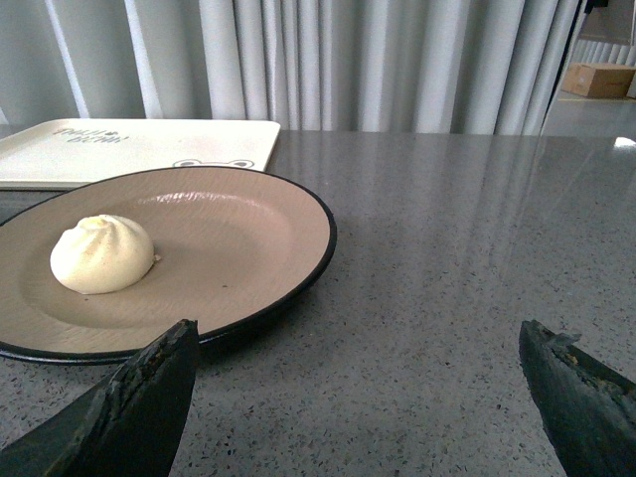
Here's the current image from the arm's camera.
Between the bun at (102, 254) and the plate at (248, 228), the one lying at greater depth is the plate.
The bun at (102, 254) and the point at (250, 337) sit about 10.2 centimetres from each other.
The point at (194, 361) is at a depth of 9.7 centimetres.
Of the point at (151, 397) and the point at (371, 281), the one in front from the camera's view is the point at (151, 397).
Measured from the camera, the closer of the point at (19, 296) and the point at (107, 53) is the point at (19, 296).
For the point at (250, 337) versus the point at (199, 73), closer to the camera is the point at (250, 337).
